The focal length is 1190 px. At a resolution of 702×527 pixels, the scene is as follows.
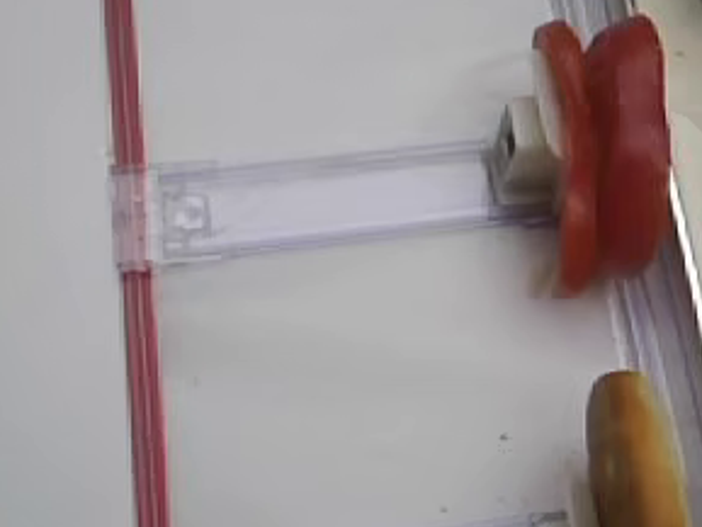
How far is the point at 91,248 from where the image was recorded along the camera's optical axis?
1.362ft

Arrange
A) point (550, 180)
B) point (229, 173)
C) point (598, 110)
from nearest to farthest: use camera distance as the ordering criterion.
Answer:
point (598, 110), point (550, 180), point (229, 173)

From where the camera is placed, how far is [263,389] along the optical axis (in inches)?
15.60

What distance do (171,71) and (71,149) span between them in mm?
46

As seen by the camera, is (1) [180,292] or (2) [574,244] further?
(1) [180,292]

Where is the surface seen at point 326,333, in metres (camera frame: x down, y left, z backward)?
(0.024, 0.008, -0.403)

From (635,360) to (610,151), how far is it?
7.8 cm

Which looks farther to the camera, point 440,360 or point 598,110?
point 440,360

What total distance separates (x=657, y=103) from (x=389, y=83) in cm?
11.2

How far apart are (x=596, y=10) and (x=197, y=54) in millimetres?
149

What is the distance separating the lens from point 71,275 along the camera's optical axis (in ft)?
1.350

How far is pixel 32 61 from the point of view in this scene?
1.453 feet

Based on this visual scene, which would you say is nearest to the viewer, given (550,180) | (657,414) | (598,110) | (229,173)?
(657,414)

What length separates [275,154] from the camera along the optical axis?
428 millimetres

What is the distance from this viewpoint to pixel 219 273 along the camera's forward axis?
411 millimetres

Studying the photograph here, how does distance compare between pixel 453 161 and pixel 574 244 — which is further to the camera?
pixel 453 161

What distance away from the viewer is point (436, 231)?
1.364 ft

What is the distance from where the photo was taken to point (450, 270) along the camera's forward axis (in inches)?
16.16

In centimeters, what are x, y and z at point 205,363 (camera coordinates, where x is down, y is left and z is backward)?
(3.4, 4.9, -40.0)

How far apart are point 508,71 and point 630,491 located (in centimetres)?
18.9

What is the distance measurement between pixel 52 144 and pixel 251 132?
70 millimetres

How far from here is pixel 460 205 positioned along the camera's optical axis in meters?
0.419

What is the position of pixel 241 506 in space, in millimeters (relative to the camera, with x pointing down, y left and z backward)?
(78, 35, -382)
